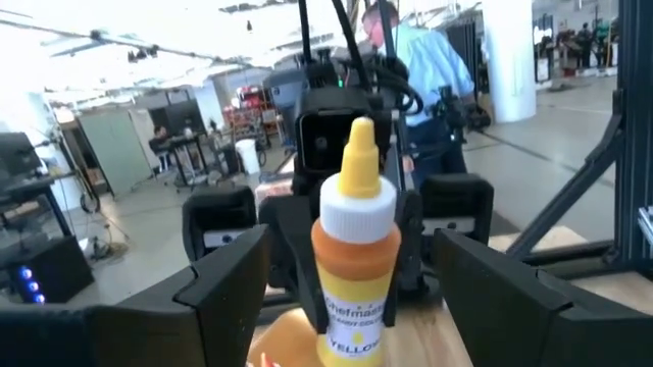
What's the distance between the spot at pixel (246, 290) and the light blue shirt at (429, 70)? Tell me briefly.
Approximately 1.71 m.

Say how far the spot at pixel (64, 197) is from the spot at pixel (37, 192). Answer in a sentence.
That's roughly 0.85 m.

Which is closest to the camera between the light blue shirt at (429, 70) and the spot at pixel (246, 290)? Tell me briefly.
The spot at pixel (246, 290), it seems.

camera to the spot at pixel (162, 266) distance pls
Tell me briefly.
3.08 m or so.

